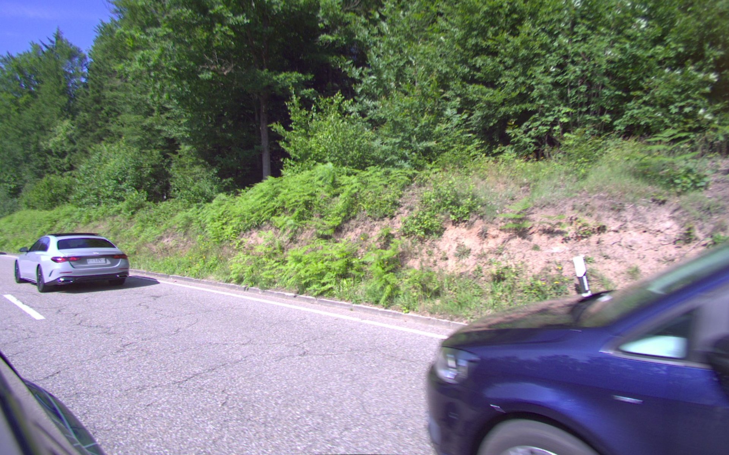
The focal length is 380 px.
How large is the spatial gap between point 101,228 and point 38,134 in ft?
125

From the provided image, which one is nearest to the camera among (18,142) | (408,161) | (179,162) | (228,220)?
(408,161)

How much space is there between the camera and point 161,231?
649 inches

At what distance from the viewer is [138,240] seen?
1973 centimetres

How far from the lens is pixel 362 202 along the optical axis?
31.9ft

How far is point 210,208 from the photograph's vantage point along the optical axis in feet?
49.3

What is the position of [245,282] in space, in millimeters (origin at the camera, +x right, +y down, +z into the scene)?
(-2934, 1421, 9847)

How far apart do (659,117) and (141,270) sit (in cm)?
1168

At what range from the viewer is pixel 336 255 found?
8153 mm

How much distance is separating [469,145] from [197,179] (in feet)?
56.0

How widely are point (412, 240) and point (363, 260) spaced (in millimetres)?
1122

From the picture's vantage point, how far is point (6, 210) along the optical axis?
44007 mm

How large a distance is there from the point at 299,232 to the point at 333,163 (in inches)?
107

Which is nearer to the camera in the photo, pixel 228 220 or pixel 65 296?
pixel 65 296

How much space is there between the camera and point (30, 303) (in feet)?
27.0

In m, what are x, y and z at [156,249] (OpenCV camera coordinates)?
(-8.20, 0.92, 15.33)

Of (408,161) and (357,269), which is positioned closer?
(357,269)

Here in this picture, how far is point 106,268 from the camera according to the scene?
27.9 feet

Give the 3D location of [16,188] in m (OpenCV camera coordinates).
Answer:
(-46.13, -4.98, 51.01)

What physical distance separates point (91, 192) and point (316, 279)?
1022 inches

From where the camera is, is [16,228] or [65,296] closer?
[65,296]

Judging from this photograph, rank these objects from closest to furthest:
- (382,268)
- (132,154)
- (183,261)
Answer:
1. (382,268)
2. (183,261)
3. (132,154)

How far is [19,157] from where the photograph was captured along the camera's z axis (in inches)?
1858
